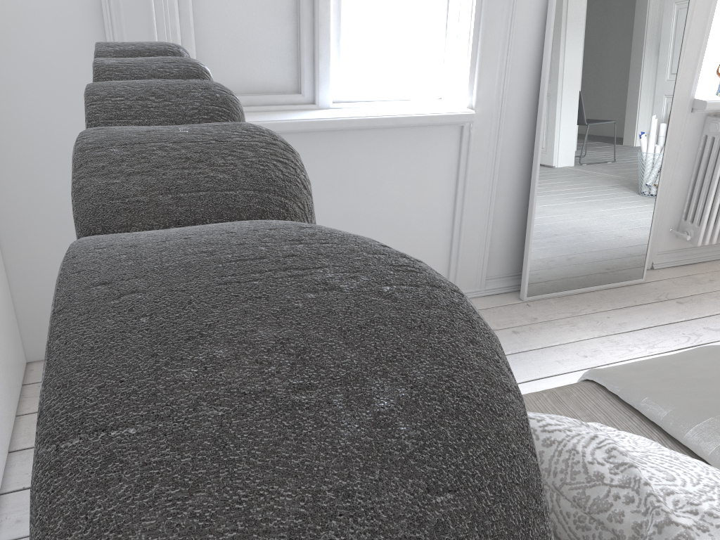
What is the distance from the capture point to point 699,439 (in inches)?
40.9

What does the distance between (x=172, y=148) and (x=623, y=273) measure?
291 cm

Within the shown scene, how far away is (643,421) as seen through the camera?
113 centimetres

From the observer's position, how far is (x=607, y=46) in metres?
2.45

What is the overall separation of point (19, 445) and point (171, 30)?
1.34m

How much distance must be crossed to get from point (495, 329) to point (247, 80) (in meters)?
1.34

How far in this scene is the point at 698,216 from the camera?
2.95 meters

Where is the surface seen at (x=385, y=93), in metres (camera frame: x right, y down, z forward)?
(0.10, -0.66, 2.37)

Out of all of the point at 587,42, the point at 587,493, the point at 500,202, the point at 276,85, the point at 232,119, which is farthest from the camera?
the point at 500,202

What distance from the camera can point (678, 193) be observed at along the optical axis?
2.98 meters

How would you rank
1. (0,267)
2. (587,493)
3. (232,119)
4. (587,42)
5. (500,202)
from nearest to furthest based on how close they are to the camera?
(232,119)
(587,493)
(0,267)
(587,42)
(500,202)

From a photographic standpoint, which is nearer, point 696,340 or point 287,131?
point 287,131

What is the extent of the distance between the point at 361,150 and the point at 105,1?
962mm

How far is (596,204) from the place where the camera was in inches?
106

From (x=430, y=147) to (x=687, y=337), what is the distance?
4.14 feet

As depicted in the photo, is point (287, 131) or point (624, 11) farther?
point (624, 11)

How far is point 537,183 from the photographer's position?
8.34ft

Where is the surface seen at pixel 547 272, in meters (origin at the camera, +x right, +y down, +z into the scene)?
(0.82, 0.02, 2.72)

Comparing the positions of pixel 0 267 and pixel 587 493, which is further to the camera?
pixel 0 267

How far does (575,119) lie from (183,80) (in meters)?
2.33

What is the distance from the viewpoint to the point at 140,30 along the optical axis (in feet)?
6.21

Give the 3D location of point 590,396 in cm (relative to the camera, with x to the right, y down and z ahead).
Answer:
(44, 25, 120)

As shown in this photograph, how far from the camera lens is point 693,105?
2761 millimetres
